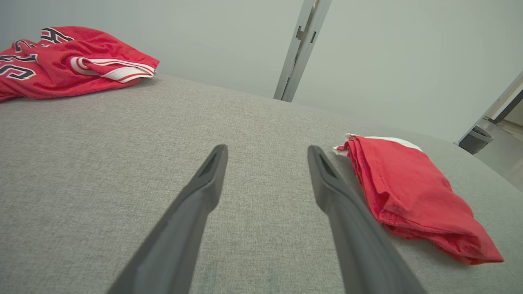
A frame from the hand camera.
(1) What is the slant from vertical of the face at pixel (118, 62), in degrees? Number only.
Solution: 83
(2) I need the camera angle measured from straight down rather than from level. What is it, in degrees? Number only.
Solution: 50
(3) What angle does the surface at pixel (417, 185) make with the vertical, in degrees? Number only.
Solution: 81
